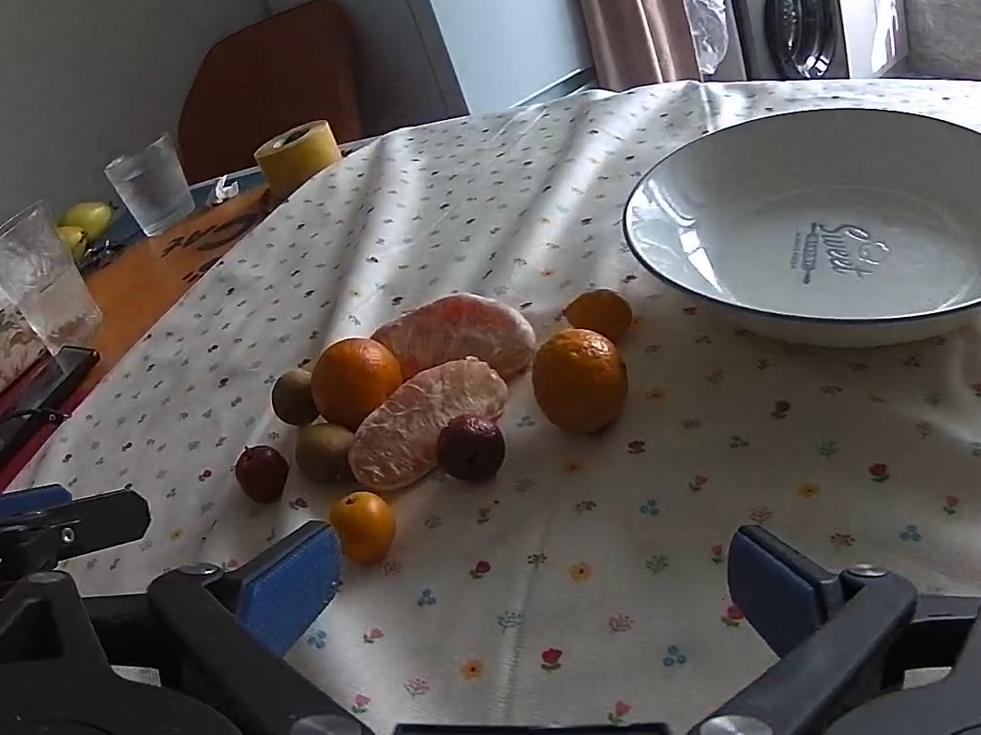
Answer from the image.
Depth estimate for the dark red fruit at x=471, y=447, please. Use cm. 25.9 cm
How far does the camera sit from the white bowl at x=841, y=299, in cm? 28.3 cm
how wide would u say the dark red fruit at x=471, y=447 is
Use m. 0.027 m
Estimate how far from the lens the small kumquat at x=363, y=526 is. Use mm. 243 mm
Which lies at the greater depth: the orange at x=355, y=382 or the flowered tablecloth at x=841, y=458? the orange
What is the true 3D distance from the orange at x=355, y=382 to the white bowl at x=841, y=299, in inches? 8.4 in
